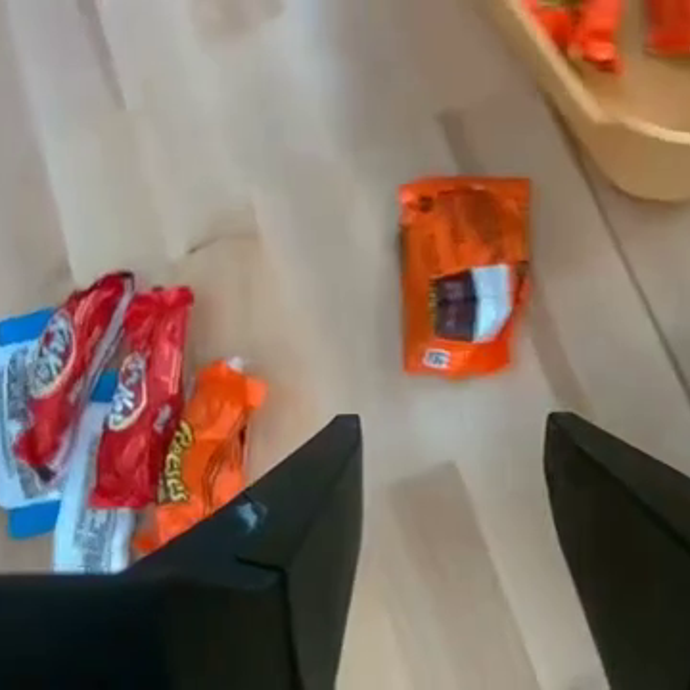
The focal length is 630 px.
Tell me which way, left or right, the TCP should go for the yellow bin at (658,135). -> Right.
How far is the red wrapper at (148,401) from where the picture was taken? Round it. -> Roughly 24 cm.
From the fingertips, how far forward (along the gripper axis) is the orange packet at (462,211)? Round it. -> 14 cm or so.
